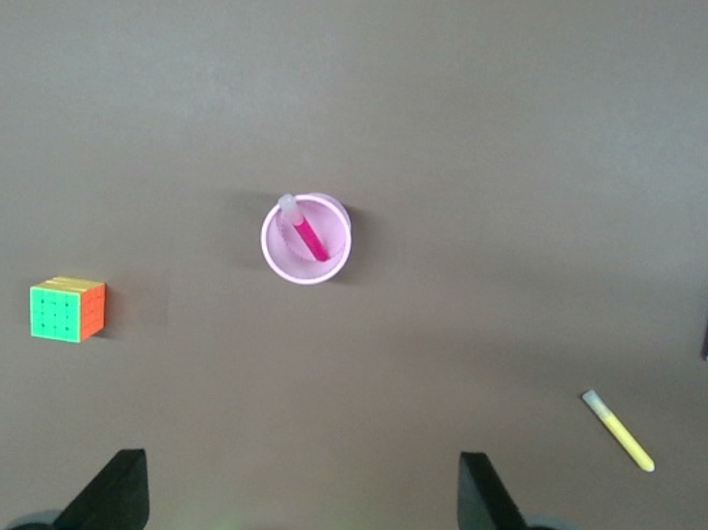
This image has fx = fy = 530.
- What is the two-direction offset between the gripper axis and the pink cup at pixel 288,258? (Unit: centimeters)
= 4.4 to the left, 5.4 up
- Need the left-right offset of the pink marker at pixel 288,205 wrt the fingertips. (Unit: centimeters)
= 3.7 to the left
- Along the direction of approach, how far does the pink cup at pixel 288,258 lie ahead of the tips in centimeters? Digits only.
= 43.1
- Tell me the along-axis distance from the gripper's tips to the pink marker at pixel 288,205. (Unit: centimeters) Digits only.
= 35.7
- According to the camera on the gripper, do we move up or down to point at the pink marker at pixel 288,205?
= up
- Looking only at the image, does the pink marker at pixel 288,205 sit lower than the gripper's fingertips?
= no
